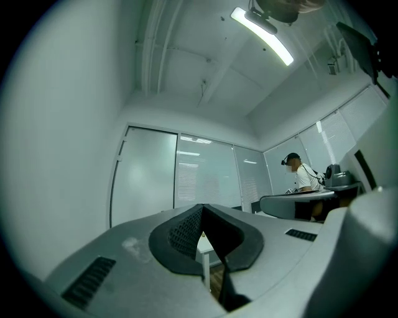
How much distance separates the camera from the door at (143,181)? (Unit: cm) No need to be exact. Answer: 120cm
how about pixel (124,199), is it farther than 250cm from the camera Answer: nope
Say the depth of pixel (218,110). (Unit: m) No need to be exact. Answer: 2.42m
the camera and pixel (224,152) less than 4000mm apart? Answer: yep
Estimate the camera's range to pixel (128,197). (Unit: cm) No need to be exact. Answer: 103cm
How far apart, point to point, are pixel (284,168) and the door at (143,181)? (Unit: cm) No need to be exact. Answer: 310cm
